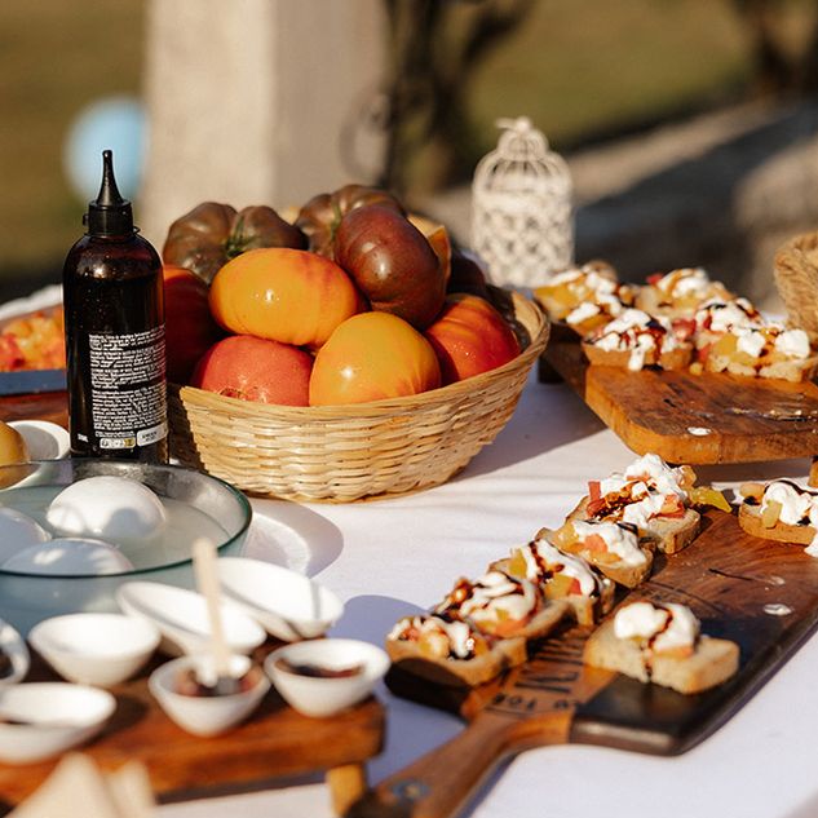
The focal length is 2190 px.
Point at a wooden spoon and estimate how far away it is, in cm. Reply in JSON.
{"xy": [215, 615], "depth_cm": 111.2}
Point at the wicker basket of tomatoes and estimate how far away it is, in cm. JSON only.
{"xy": [336, 349], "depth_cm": 144.1}
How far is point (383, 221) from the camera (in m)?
1.509
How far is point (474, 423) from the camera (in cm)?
149.1
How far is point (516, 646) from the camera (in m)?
1.244
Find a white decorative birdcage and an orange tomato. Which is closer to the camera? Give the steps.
White decorative birdcage: at (522, 208), depth: about 212.9 cm
Orange tomato: at (283, 296), depth: about 146.2 cm
Compare the depths: 146.2 < 212.9
Closer to the camera: orange tomato
